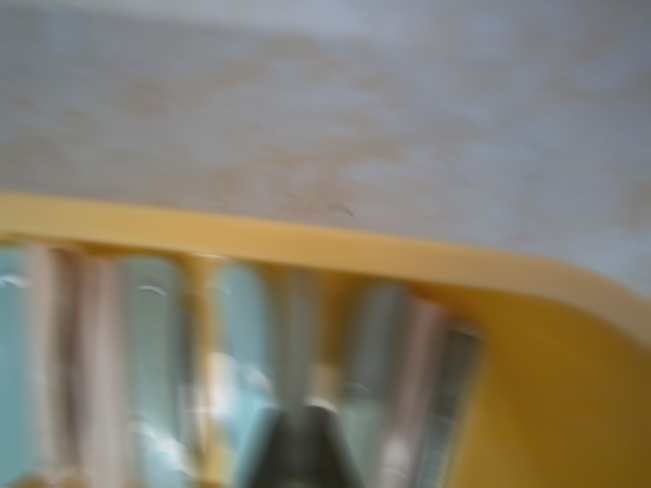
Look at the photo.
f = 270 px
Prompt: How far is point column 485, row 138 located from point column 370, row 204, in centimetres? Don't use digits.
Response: five centimetres

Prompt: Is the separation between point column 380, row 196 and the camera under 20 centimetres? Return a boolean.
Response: true

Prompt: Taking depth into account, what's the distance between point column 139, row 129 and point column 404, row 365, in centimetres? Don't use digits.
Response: twelve centimetres

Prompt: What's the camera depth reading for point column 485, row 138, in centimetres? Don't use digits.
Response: ten centimetres

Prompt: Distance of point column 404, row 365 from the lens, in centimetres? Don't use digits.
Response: ten centimetres

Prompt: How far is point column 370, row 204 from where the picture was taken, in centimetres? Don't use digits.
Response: eleven centimetres

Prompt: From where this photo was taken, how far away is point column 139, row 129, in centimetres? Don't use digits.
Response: ten centimetres

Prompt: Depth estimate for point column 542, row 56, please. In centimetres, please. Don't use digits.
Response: ten centimetres

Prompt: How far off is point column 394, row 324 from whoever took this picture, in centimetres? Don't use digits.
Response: nine centimetres

